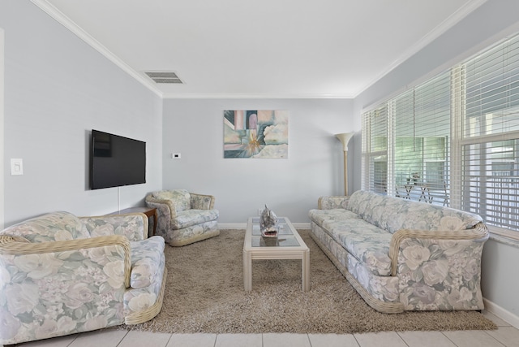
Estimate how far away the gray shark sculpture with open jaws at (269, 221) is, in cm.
279.7
